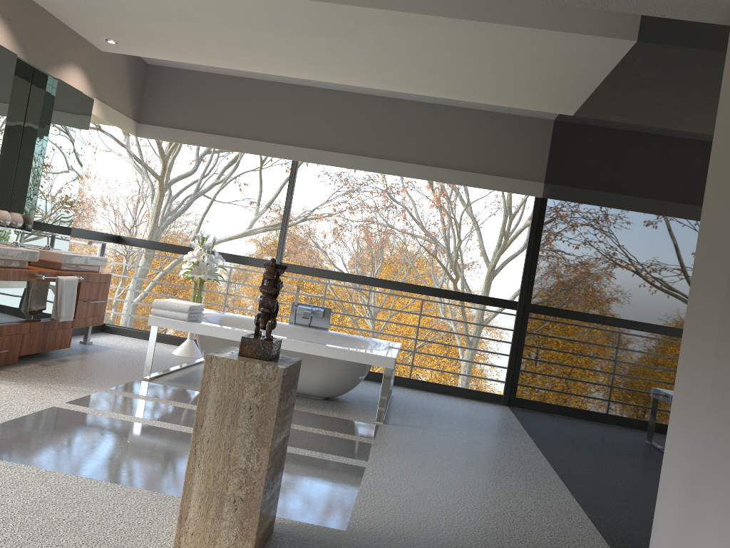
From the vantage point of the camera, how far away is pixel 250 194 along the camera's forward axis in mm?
8875

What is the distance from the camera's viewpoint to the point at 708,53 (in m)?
2.76

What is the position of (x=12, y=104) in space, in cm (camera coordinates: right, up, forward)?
(-291, 135, 523)

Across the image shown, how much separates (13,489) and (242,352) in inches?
43.8

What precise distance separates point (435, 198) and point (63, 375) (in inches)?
487

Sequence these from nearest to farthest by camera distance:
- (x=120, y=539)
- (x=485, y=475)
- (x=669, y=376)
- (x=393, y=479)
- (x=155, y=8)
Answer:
(x=120, y=539) < (x=669, y=376) < (x=393, y=479) < (x=485, y=475) < (x=155, y=8)

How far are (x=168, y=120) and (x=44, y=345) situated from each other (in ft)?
9.69

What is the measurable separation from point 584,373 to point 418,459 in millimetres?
1155

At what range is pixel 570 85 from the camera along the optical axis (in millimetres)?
4888

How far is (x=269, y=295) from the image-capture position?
2348mm

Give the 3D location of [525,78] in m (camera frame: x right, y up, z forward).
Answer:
(1.24, 1.46, 4.88)

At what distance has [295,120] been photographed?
6806 mm

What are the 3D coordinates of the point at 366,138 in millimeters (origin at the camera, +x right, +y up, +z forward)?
(11, 1371, 6729)

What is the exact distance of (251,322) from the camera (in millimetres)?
6014

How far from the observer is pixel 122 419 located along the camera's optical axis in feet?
12.3

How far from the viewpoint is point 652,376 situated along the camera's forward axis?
279 centimetres

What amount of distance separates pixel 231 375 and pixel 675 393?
1741 mm

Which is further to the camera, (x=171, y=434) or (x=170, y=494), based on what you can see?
(x=171, y=434)

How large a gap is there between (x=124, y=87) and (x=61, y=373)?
10.7 feet

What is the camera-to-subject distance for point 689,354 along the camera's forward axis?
2.46 metres

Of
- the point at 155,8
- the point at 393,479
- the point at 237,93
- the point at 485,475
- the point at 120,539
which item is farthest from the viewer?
the point at 237,93

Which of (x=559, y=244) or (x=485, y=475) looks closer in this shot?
(x=485, y=475)

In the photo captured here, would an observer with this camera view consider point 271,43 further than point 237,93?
No
